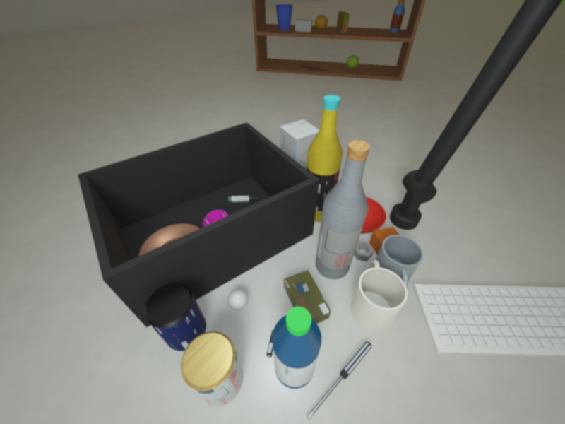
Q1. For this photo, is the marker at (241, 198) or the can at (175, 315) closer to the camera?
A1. can

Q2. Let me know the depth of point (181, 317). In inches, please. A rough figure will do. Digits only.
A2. 16

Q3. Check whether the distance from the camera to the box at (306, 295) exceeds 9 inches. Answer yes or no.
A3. yes

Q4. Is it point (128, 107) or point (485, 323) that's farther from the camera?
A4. point (128, 107)

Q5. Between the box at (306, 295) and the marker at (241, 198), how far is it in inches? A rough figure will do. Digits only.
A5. 13

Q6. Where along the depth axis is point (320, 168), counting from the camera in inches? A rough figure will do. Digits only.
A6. 22

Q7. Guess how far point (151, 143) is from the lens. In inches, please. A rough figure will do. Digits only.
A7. 38

